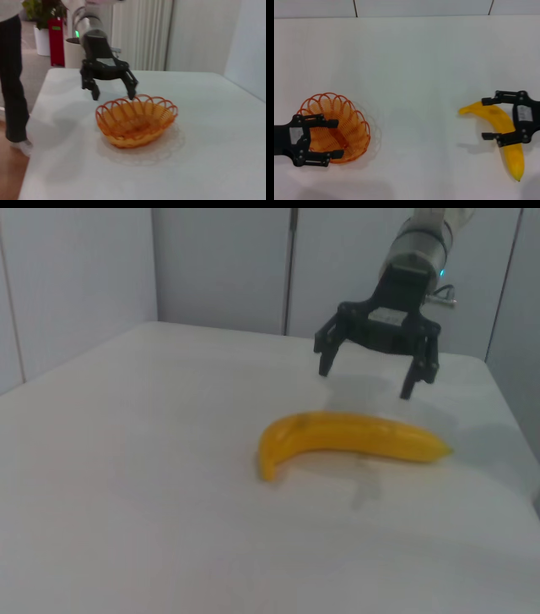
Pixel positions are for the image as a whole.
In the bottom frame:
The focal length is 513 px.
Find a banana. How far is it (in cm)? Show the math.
Location: (354, 437)
Opposite edges: (258, 450), (425, 431)
Apparent span = √((425 - 258)² + (450 - 431)²) = 168 px
Physical span ≈ 16.2 cm
Depth = focal length × physical span / apparent span = 513 × 16.2 / 168 = 49.5 cm
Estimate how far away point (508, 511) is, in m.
0.42
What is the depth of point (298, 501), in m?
0.42
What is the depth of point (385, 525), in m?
0.40
